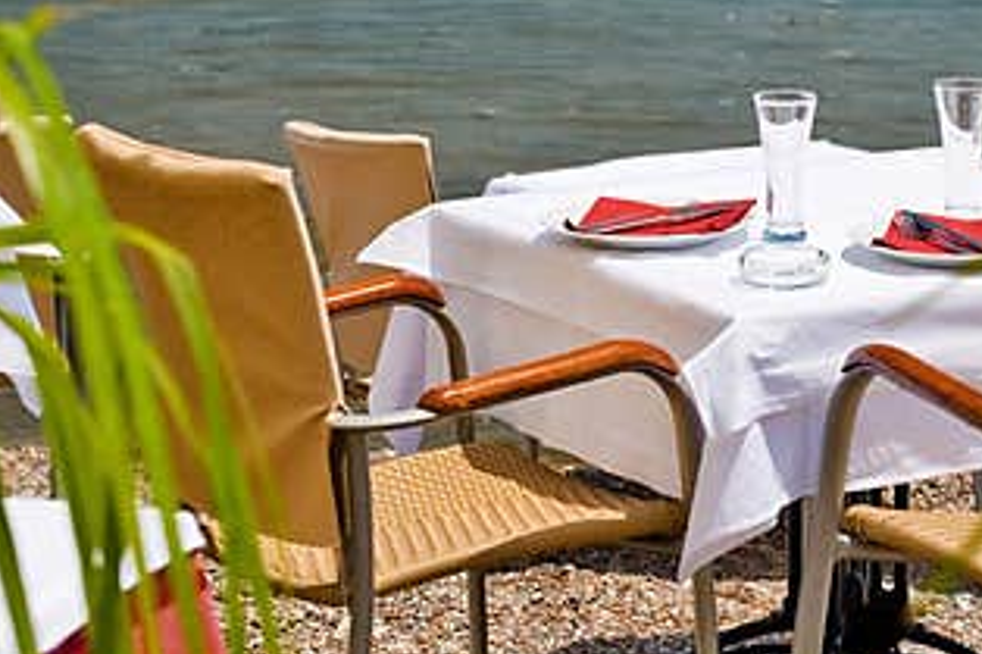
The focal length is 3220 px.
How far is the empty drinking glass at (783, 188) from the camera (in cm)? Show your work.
Endpoints: (784, 88), (783, 288)
Actual size ≈ 30.6 cm
Size in the image = √((784 − 783)² + (288 − 88)²) = 200 px
Depth = focal length × actual size / size in the image = 3220 × 30.6 / 200 = 492.7 cm
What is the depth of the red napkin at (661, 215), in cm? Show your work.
Endpoints: (571, 219), (748, 217)
Actual size ≈ 27.9 cm
Size in the image = √((748 − 571)² + (219 − 217)²) = 177 px
Depth = focal length × actual size / size in the image = 3220 × 27.9 / 177 = 507.6 cm
